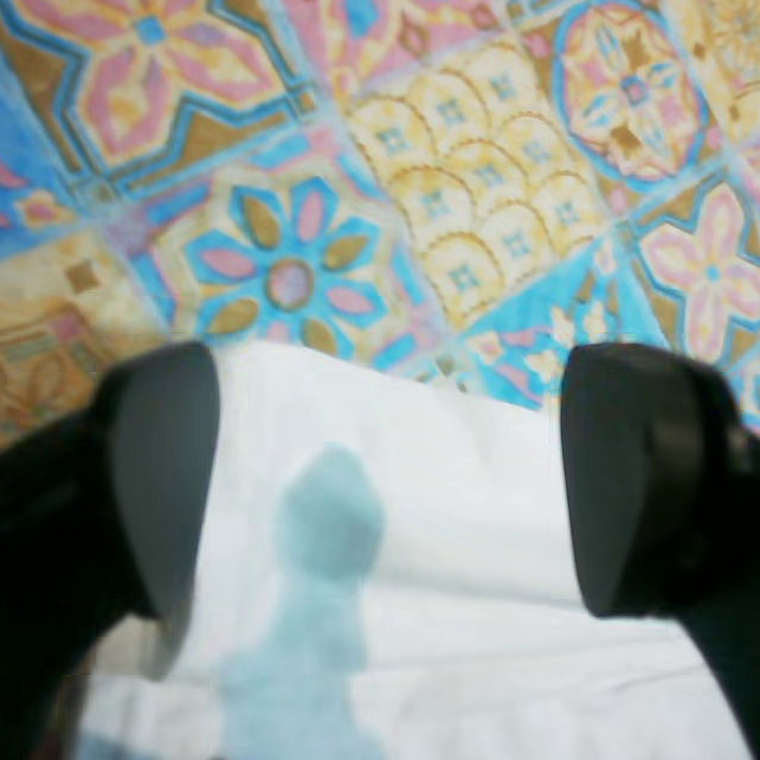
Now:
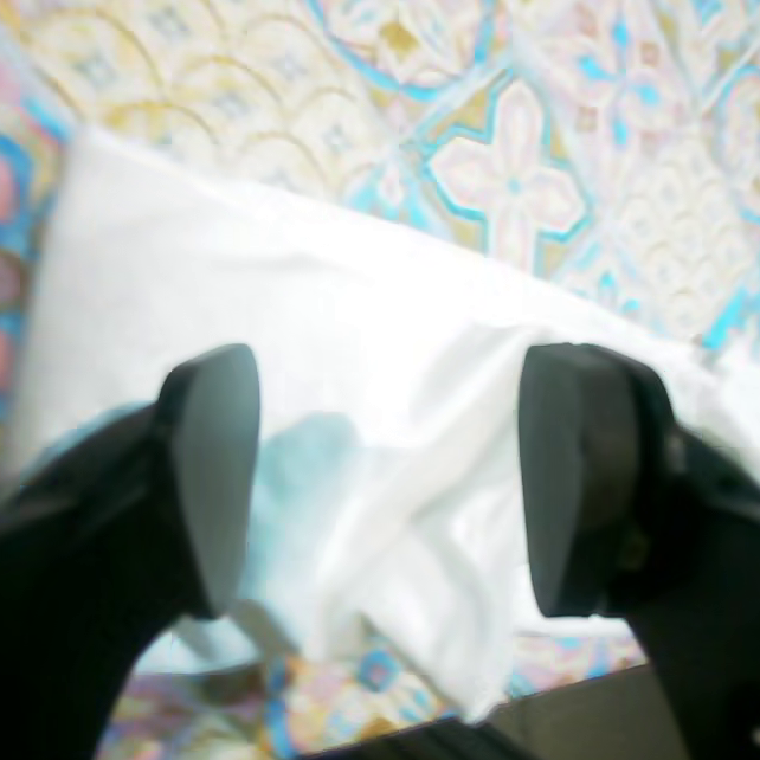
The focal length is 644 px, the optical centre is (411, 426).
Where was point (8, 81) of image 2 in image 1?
[330, 138]
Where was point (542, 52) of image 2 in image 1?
[747, 162]
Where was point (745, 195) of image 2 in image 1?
out of view
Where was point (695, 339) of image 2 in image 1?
out of view
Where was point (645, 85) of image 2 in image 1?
out of view
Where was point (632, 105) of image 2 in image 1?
out of view
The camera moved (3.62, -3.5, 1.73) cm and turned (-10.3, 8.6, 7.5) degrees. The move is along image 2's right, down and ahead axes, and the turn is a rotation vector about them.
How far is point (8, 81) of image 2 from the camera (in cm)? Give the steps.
Match in image 1: (330, 138)
Lens distortion: small
Corrected for the turn = (330, 138) rotated by (10.3, -8.6, -7.5) degrees = (163, -7)
Parallax in x = 163 - 8 = 155 px
Pixels from centre = 163 - 411 = -248 px
Depth = (focal length * move right - pixels from centre * move ahead) / parallax = (644 * 3.62 - (-248) * 1.73) / 155 = (2331.28 - (-429.04)) / 155 = 2760.32 / 155 = 17.8 cm
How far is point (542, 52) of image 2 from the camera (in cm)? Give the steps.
Match in image 1: (747, 162)
Lens distortion: small
Corrected for the turn = (747, 162) rotated by (10.3, -8.6, -7.5) degrees = (613, -2)
Parallax in x = 613 - 542 = 71 px
Pixels from centre = 613 - 411 = 202 px
Depth = (focal length * move right - pixels from centre * move ahead) / parallax = (644 * 3.62 - 202 * 1.73) / 71 = (2331.28 - 349.46) / 71 = 1981.82 / 71 = 27.9 cm
